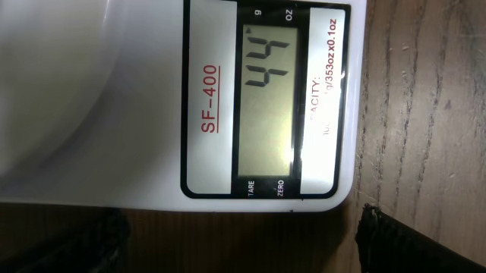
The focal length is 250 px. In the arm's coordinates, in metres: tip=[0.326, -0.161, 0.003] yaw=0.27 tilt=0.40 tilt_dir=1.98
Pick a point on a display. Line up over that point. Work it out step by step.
Display: at (270, 98)
Spot straight below the gripper: (243, 215)
Error right in the image ≈ 0.010 m
Error up in the image ≈ 0.047 m
Image right, in the arm's axes = (cos(yaw), sin(yaw)) = (cos(0.27), sin(0.27)) = (0.964, 0.267)
Image up, in the arm's axes = (-sin(yaw), cos(yaw)) = (-0.267, 0.964)
Move = error right * image right + error up * image up = 0.010 * (0.964, 0.267) + 0.047 * (-0.267, 0.964) = (-0.003, 0.048) m
Target = tip + move = (0.326, -0.161) + (-0.003, 0.048) = (0.323, -0.113) m
Distance to move = sqrt((-0.003)^2 + 0.048^2) = 0.048 m
Lined up before the move (within 0.02 m)? 0.048 >= 0.02, so no
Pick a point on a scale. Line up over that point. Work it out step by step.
Scale: at (144, 106)
Spot straight below the gripper: (243, 215)
Error right in the image ≈ -0.033 m
Error up in the image ≈ 0.045 m
Image right, in the arm's axes = (cos(yaw), sin(yaw)) = (cos(0.27), sin(0.27)) = (0.964, 0.267)
Image up, in the arm's axes = (-sin(yaw), cos(yaw)) = (-0.267, 0.964)
Move = error right * image right + error up * image up = -0.033 * (0.964, 0.267) + 0.045 * (-0.267, 0.964) = (-0.044, 0.035) m
Target = tip + move = (0.326, -0.161) + (-0.044, 0.035) = (0.282, -0.126) m
Distance to move = sqrt((-0.044)^2 + 0.035^2) = 0.056 m
Lined up before the move (within 0.02 m)? 0.056 >= 0.02, so no
